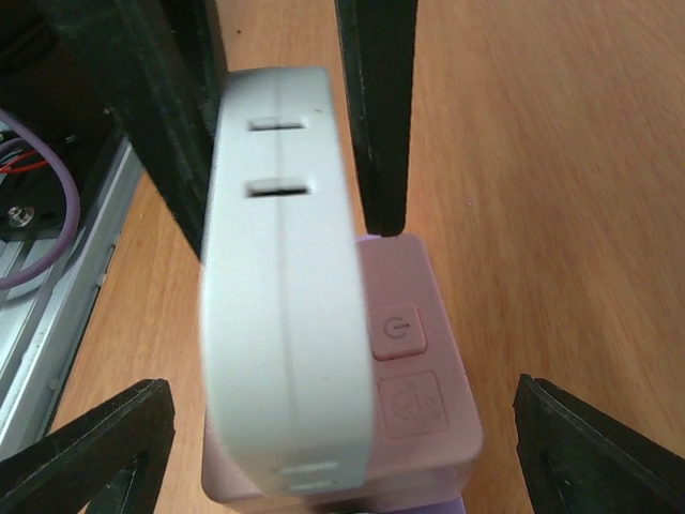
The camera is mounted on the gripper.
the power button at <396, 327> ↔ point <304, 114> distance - 0.057 m
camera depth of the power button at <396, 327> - 0.098 m
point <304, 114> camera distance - 0.059 m
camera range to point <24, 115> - 0.270 m
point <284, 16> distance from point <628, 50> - 0.271 m
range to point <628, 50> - 0.274 m
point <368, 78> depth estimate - 0.055 m
